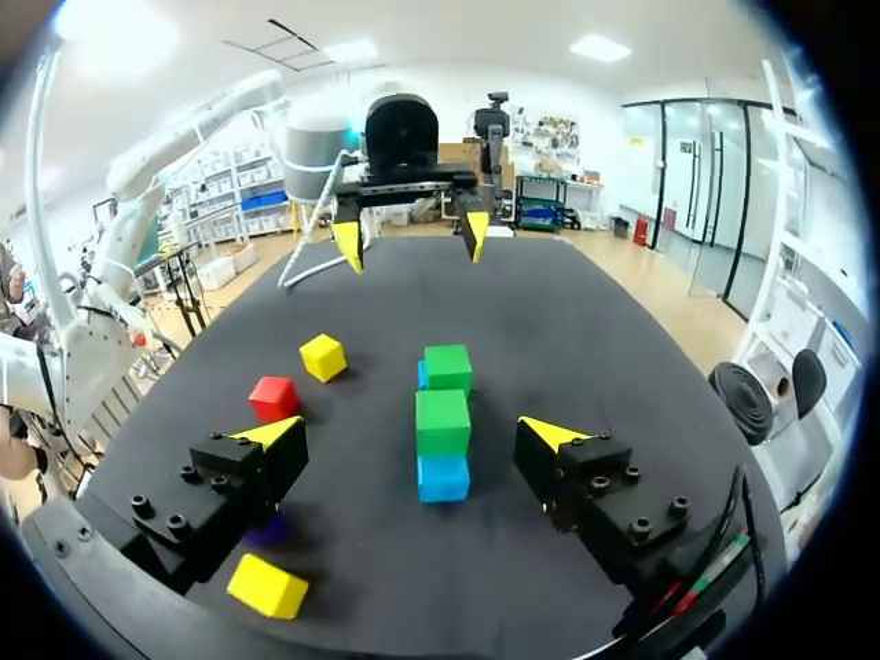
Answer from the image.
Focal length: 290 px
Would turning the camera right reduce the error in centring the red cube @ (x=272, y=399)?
no

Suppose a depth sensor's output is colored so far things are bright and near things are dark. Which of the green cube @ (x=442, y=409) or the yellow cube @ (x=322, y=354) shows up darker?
the green cube

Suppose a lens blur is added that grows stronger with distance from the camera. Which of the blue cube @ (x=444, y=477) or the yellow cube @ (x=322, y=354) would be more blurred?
the yellow cube

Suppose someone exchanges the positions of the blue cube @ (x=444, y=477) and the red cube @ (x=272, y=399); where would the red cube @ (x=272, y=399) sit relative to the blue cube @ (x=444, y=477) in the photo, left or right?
right

